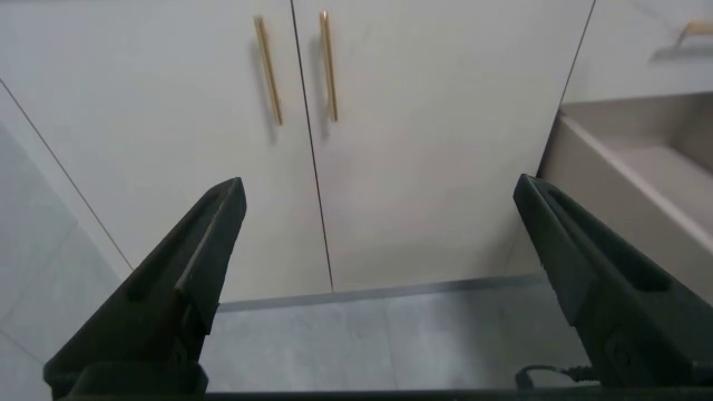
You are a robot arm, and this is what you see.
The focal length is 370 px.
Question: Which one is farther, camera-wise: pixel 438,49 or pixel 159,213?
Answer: Pixel 159,213 is the more distant one.

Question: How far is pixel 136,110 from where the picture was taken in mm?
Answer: I'd estimate 523 mm.

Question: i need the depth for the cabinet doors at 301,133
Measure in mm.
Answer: Its depth is about 573 mm.

